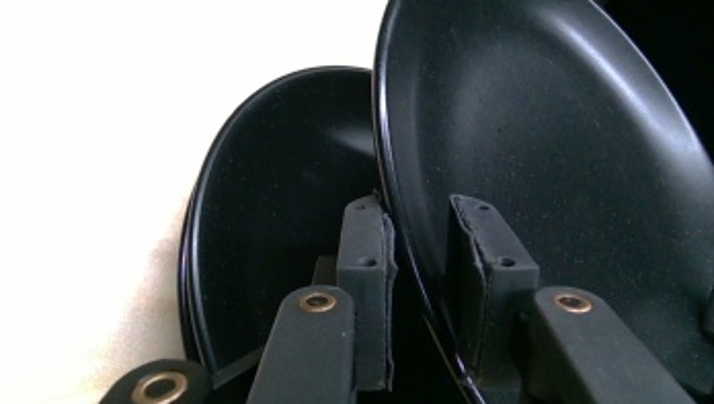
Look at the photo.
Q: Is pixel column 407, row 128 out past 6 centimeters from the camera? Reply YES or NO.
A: YES.
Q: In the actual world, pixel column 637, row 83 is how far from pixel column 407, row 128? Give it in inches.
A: About 6.3 inches apart.
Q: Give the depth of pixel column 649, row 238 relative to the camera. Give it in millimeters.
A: It's roughly 192 millimeters from the lens.
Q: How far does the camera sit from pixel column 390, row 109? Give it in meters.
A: The camera is 0.117 meters from pixel column 390, row 109.
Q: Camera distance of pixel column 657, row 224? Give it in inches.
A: Around 7.7 inches.
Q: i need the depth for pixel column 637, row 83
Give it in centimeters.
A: It's 21.6 centimeters away.
